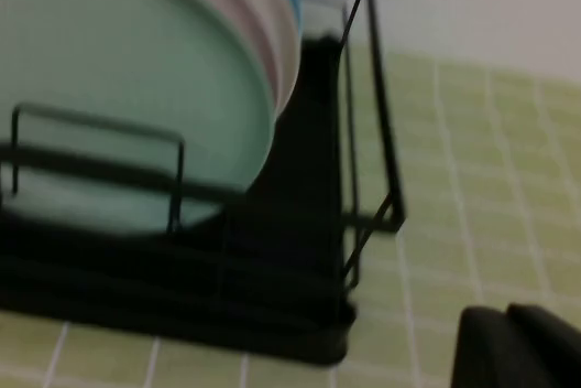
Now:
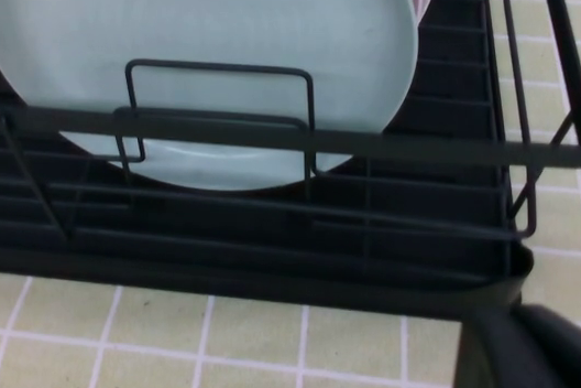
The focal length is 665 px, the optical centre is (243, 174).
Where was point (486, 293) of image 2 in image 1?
[316, 337]
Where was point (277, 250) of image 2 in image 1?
[137, 284]
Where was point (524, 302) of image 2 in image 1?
[349, 350]
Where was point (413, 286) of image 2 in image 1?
[254, 325]
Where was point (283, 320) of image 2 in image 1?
[133, 350]
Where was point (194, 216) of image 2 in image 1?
[61, 246]
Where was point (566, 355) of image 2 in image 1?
on the gripper
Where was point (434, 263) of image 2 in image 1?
[274, 309]
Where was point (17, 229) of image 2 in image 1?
out of view
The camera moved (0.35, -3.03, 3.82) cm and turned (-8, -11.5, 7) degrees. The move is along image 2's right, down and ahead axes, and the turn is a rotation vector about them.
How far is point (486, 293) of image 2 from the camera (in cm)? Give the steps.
In image 1: (316, 337)
Lens distortion: small
Corrected for the turn = (316, 337) rotated by (8, 11.5, -7) degrees = (467, 228)
Disparity in y = 228 − 293 = -65 px
Pixels from centre = 228 − 174 = 54 px
Depth = (focal length × move down − pixels from centre × move ahead) / disparity = (665 × (-3.03) − 54 × 3.82) / (-65) = (-2014.95 − 206.28) / (-65) = -2221.23 / (-65) = 34.2 cm
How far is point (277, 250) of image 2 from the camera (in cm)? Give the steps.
In image 1: (137, 284)
Lens distortion: small
Corrected for the turn = (137, 284) rotated by (8, 11.5, -7) degrees = (280, 193)
Disparity in y = 193 − 250 = -57 px
Pixels from centre = 193 − 174 = 19 px
Depth = (focal length × move down − pixels from centre × move ahead) / disparity = (665 × (-3.03) − 19 × 3.82) / (-57) = (-2014.95 − 72.58) / (-57) = -2087.53 / (-57) = 36.6 cm
